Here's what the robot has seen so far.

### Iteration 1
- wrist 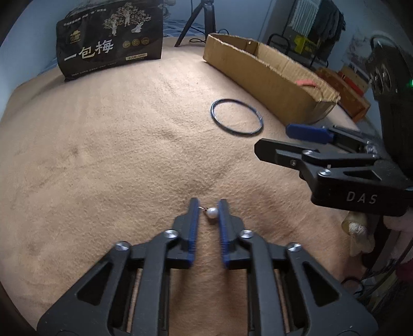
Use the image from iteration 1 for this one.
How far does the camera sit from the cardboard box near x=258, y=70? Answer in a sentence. The cardboard box near x=258, y=70 has a depth from the camera of 191 millimetres.

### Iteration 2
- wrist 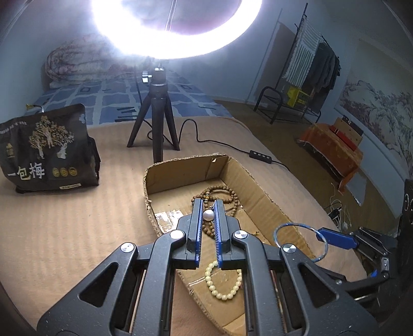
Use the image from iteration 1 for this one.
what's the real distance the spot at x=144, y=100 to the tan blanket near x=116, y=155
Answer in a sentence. The actual distance between the spot at x=144, y=100 and the tan blanket near x=116, y=155 is close to 90 millimetres.
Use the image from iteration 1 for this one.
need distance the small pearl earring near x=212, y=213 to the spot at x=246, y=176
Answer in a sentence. The vector from the small pearl earring near x=212, y=213 to the spot at x=246, y=176 has a length of 50 millimetres.

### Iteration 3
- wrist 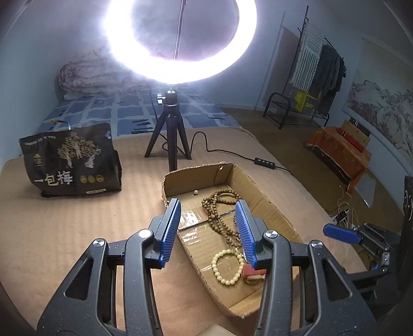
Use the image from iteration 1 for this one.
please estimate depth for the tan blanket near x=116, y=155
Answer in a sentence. The tan blanket near x=116, y=155 lies at roughly 134 millimetres from the camera.
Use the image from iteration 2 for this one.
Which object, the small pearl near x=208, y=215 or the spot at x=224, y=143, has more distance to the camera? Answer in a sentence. Of the small pearl near x=208, y=215 and the spot at x=224, y=143, the one sitting further away is the spot at x=224, y=143.

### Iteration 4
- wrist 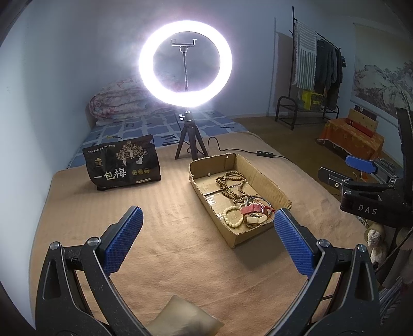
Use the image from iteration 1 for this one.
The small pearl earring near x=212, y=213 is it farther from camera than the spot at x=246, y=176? no
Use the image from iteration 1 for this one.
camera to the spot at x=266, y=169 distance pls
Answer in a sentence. The camera is separated from the spot at x=266, y=169 by 155 millimetres.
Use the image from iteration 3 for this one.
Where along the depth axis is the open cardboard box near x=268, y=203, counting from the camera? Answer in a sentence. Seen from the camera, the open cardboard box near x=268, y=203 lies at a depth of 281 millimetres.
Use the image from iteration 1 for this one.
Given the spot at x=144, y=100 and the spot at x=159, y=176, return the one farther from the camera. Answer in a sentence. Comparing how far the spot at x=144, y=100 and the spot at x=159, y=176 are from the camera, the farther is the spot at x=144, y=100.
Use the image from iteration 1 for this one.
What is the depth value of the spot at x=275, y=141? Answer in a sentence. Measured from the camera, the spot at x=275, y=141 is 115 millimetres away.
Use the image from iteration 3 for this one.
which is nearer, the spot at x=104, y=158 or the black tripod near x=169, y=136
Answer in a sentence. The nearer to the camera, of the spot at x=104, y=158 and the black tripod near x=169, y=136, is the spot at x=104, y=158.
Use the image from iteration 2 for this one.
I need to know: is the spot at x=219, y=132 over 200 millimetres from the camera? yes
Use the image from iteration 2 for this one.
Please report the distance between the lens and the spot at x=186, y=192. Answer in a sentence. In camera coordinates, the spot at x=186, y=192 has a depth of 279 millimetres.
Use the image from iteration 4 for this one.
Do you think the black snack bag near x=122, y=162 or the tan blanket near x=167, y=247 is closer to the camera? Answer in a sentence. Looking at the black snack bag near x=122, y=162 and the tan blanket near x=167, y=247, the camera sits closer to the tan blanket.
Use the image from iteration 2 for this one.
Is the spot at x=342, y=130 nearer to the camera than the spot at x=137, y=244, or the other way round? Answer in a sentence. Between the spot at x=137, y=244 and the spot at x=342, y=130, the one closer to the camera is the spot at x=137, y=244.
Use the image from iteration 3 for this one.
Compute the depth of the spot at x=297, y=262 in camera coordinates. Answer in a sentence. In camera coordinates, the spot at x=297, y=262 has a depth of 58 millimetres.
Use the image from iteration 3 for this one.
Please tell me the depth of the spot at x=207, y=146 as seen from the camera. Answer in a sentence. The distance from the camera to the spot at x=207, y=146 is 498 millimetres.
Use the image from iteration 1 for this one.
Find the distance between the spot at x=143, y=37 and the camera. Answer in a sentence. The z-distance from the camera to the spot at x=143, y=37 is 227 millimetres.
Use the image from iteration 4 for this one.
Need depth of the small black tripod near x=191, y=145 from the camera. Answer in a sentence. The image puts the small black tripod near x=191, y=145 at a depth of 500 millimetres.
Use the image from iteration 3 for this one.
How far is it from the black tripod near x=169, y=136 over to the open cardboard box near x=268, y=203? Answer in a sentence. The direct distance between the black tripod near x=169, y=136 and the open cardboard box near x=268, y=203 works out to 235 millimetres.
